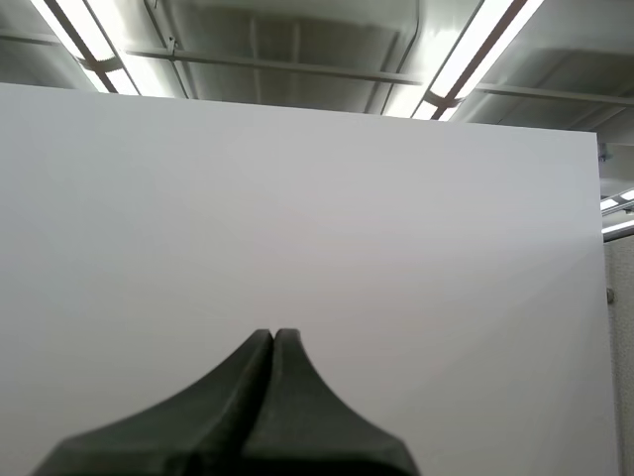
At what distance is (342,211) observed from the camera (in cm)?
46.1

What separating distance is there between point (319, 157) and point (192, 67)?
2.44 metres

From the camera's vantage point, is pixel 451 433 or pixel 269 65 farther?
pixel 269 65

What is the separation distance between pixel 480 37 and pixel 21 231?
1.90 m

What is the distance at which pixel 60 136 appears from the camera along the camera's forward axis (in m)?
0.45

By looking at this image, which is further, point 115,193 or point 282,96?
point 282,96

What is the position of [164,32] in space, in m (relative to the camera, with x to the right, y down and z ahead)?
(-0.886, -1.203, 2.181)

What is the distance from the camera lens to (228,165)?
459mm

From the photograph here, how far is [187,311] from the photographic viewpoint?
0.44 m

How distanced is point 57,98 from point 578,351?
2.326 ft

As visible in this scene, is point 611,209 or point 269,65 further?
point 611,209

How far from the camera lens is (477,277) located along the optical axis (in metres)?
0.47

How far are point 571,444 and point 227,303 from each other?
0.44 m

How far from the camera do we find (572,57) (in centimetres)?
221.9

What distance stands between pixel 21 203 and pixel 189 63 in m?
2.40

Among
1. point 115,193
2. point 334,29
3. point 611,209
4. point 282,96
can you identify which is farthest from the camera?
point 611,209

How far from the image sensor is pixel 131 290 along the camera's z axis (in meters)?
0.43

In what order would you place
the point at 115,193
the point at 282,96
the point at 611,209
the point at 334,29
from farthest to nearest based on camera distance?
1. the point at 611,209
2. the point at 282,96
3. the point at 334,29
4. the point at 115,193

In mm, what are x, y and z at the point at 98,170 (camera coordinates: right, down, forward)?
(-256, -83, 441)

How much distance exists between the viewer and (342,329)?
0.46 metres

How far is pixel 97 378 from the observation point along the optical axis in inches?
16.74

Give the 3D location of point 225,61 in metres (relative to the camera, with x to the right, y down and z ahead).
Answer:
(-0.589, -1.128, 2.392)

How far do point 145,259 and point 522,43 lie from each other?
8.027 feet
